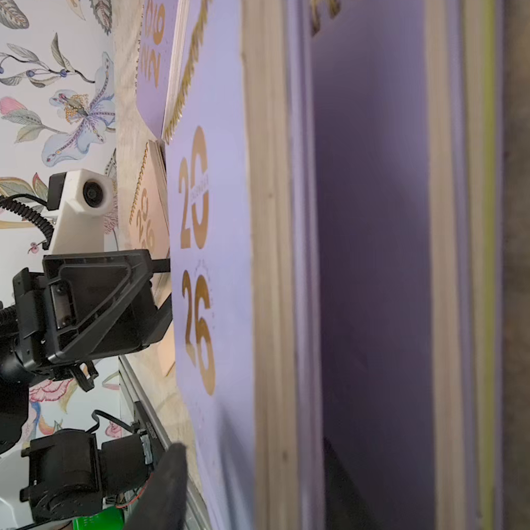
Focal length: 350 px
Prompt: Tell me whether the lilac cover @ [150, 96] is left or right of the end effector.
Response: My answer: left.

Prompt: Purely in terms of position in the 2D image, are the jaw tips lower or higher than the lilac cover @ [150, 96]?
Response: The jaw tips are lower in the 2D image.

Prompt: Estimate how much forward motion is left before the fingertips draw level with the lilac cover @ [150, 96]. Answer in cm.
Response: 33.9 centimeters along the approach axis.

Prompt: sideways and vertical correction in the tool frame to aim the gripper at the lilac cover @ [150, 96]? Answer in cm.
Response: It's 9.4 centimeters left and 7.3 centimeters up.

